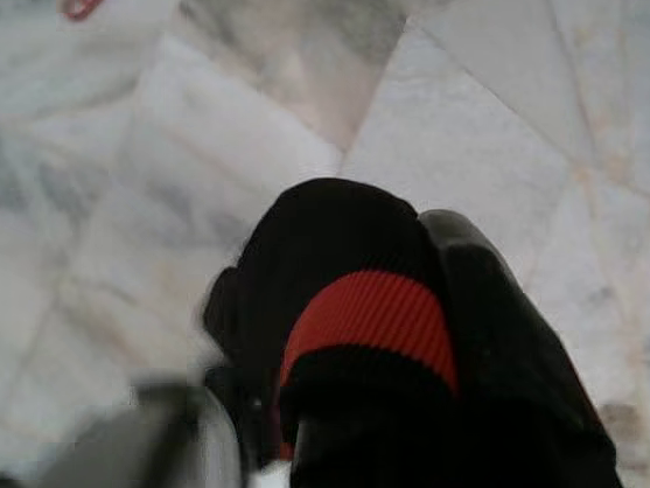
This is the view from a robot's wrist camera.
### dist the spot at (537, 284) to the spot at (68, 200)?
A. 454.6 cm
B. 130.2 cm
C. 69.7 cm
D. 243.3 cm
C.

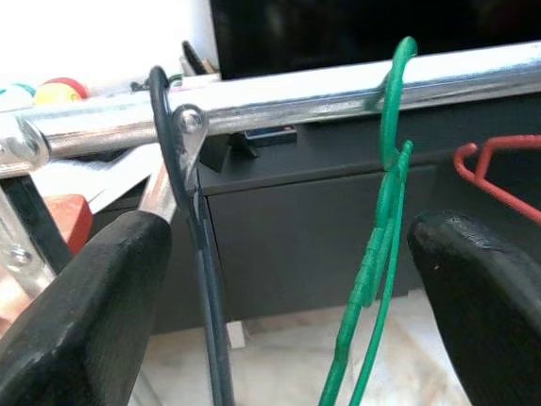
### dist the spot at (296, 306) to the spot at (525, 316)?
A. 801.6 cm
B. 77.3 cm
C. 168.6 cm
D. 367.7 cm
B.

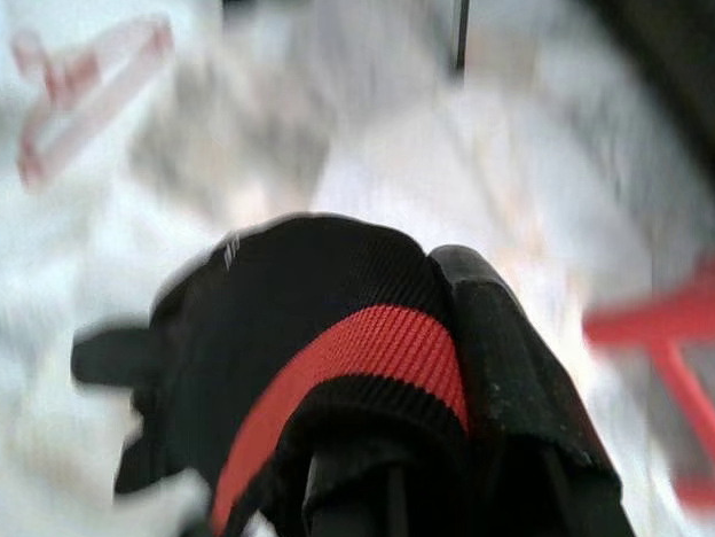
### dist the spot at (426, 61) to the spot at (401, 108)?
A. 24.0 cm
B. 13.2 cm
B.

